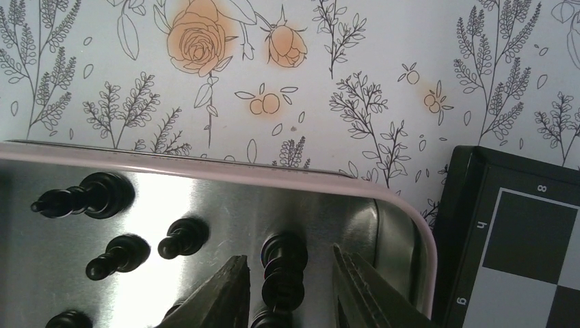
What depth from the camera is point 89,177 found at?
119 millimetres

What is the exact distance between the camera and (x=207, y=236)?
128 mm

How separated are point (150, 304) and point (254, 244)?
54mm

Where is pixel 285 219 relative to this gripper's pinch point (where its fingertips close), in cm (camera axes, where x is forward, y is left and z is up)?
(3.3, 0.4, 1.1)

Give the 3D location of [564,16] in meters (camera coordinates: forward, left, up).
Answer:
(0.129, -0.120, 0.066)

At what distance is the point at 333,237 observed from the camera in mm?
129

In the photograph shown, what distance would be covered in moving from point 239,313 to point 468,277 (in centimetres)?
9.3

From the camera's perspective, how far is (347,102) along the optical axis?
13.0 centimetres

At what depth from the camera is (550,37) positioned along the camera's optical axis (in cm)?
12.9

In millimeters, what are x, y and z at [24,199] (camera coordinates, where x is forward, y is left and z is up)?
(126, 116, -14)

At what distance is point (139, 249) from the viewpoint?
0.124 m

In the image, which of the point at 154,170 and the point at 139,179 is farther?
the point at 139,179

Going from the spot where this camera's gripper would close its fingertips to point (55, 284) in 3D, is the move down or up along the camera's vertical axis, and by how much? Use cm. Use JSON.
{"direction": "down", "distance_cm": 1.8}

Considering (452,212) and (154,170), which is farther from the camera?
(452,212)

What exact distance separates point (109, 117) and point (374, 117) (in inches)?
4.66

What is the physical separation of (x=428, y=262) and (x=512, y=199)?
65 mm

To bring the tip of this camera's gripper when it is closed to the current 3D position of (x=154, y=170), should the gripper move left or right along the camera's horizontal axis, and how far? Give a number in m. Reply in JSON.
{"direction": "left", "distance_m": 0.039}

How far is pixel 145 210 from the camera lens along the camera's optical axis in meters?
0.127

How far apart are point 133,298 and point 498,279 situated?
15.5cm

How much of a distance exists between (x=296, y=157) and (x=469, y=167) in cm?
7.1

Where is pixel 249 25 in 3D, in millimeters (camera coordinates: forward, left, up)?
(129, 18, 62)

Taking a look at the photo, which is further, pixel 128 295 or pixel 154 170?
pixel 128 295

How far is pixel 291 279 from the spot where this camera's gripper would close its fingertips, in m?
0.005

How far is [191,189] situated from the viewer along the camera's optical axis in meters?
0.127

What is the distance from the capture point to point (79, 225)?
127mm
